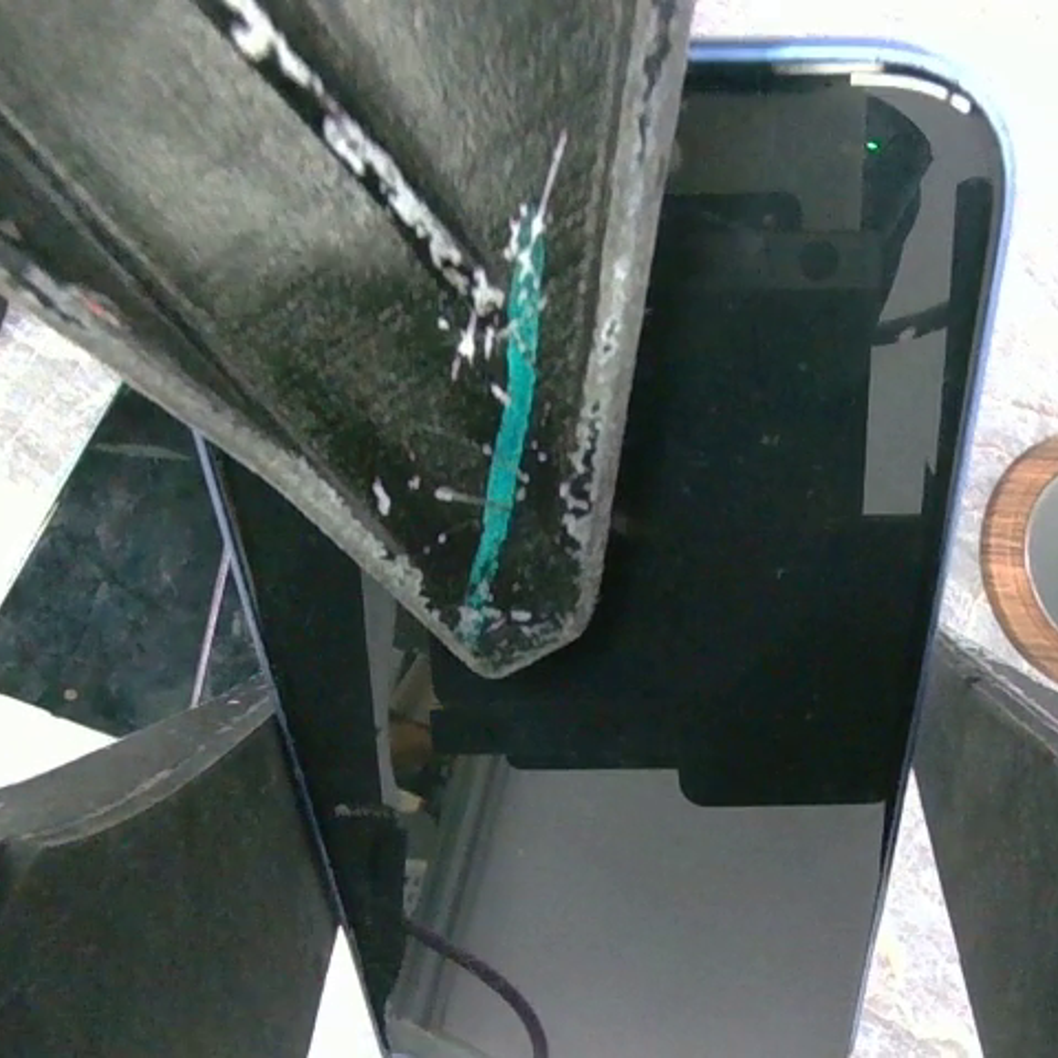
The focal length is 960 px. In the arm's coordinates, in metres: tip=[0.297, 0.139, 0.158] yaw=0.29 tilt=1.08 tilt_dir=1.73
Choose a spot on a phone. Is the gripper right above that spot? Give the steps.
Phone: at (653, 832)
Spot straight below the gripper: (642, 639)
Gap right in the image ≈ -0.006 m
Gap up in the image ≈ -0.025 m
Image right, in the arm's axes = (cos(yaw), sin(yaw)) = (cos(0.29), sin(0.29)) = (0.958, 0.286)
Image up, in the arm's axes = (-sin(yaw), cos(yaw)) = (-0.286, 0.958)
Move = gap right · image right + gap up · image up = -0.006 · (0.958, 0.286) + (-0.025) · (-0.286, 0.958) = (0.001, -0.026) m
New position = tip + move = (0.297, 0.139) + (0.001, -0.026) = (0.298, 0.113) m
Length of the move = √(0.001² + (-0.026)²) = 0.026 m
Lined up (within 0.02 m)? 0.026 ≥ 0.02, so no
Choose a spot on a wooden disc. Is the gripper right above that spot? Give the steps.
Wooden disc: at (1003, 545)
Spot straight below the gripper: (642, 639)
Gap right in the image ≈ 0.162 m
Gap up in the image ≈ 0.042 m
Image right, in the arm's axes = (cos(yaw), sin(yaw)) = (cos(0.29), sin(0.29)) = (0.958, 0.286)
Image up, in the arm's axes = (-sin(yaw), cos(yaw)) = (-0.286, 0.958)
Move = gap right · image right + gap up · image up = 0.162 · (0.958, 0.286) + 0.042 · (-0.286, 0.958) = (0.143, 0.087) m
New position = tip + move = (0.297, 0.139) + (0.143, 0.087) = (0.440, 0.226) m
Length of the move = √(0.143² + 0.087²) = 0.167 m
Lined up (within 0.02 m)? 0.167 ≥ 0.02, so no
